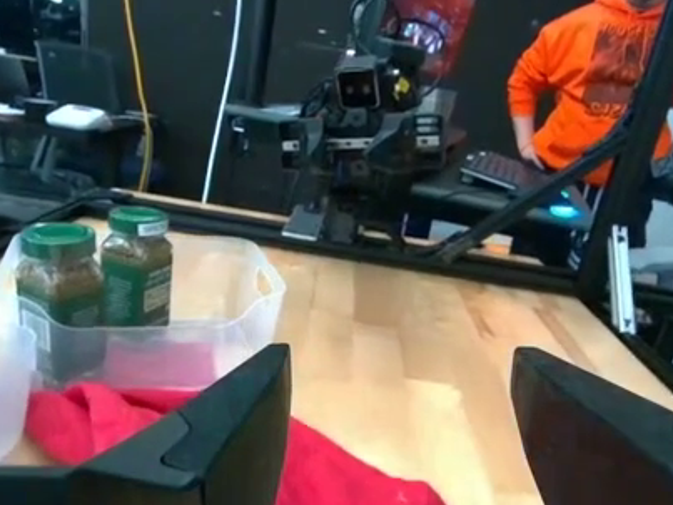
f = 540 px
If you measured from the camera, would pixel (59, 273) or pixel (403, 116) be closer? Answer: Pixel (59, 273)
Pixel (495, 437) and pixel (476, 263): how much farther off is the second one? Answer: Around 39.1 cm
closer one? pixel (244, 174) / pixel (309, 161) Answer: Pixel (309, 161)
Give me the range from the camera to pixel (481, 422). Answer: Around 42.7 cm
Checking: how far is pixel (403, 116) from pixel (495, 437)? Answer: Around 31.8 cm
